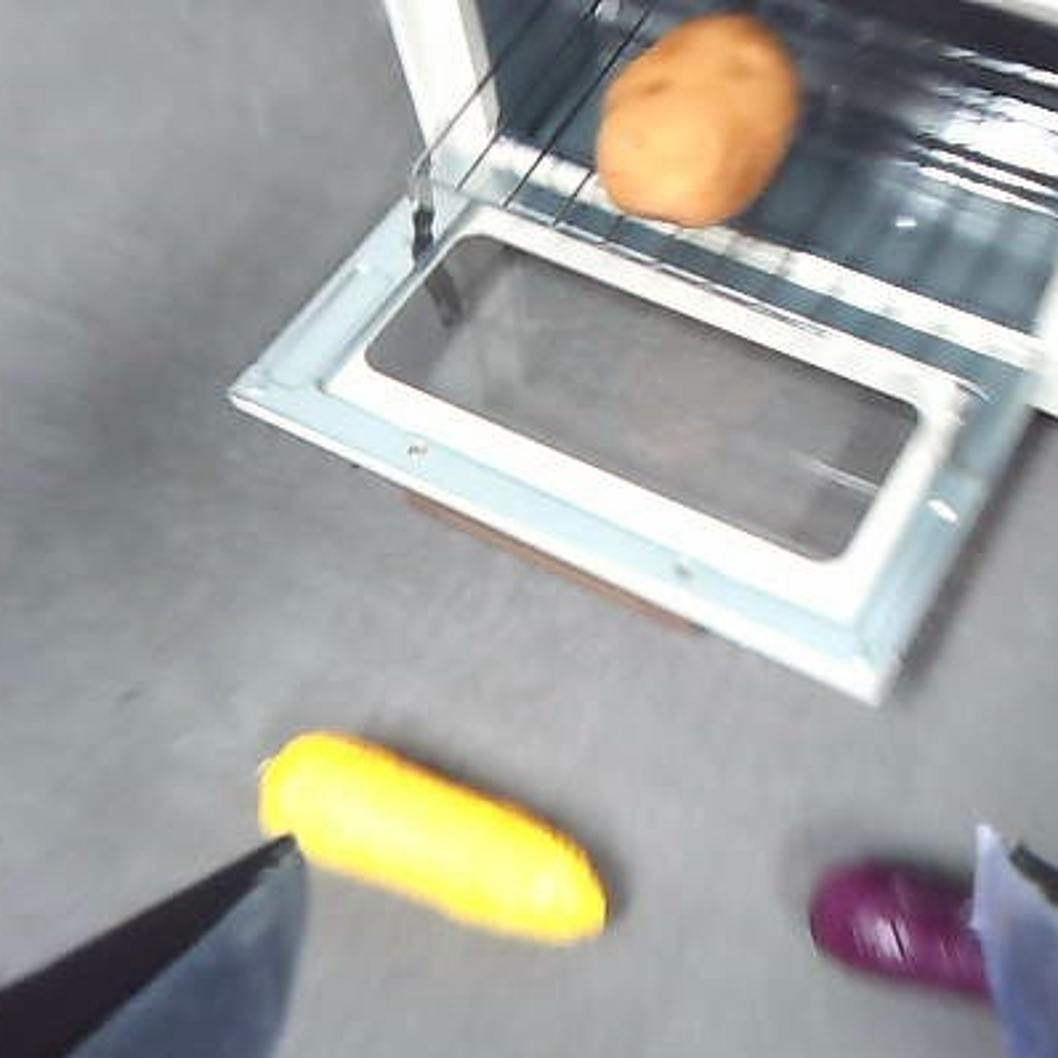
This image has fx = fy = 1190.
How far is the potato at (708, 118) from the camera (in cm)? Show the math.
True size ≈ 7.0 cm
Endpoints: (603, 102), (792, 132)
Apparent size = √((792 - 603)² + (132 - 102)²) = 191 px
Depth = focal length × true size / apparent size = 1190 × 7.0 / 191 = 43.6 cm
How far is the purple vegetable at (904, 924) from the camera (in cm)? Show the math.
True size ≈ 3.7 cm
Endpoints: (893, 976), (917, 867)
Apparent size = √((917 - 893)² + (976 - 867)²) = 112 px
Depth = focal length × true size / apparent size = 1190 × 3.7 / 112 = 39.3 cm
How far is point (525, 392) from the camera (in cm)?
53.9
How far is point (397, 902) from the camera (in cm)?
44.5
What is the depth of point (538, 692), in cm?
48.0
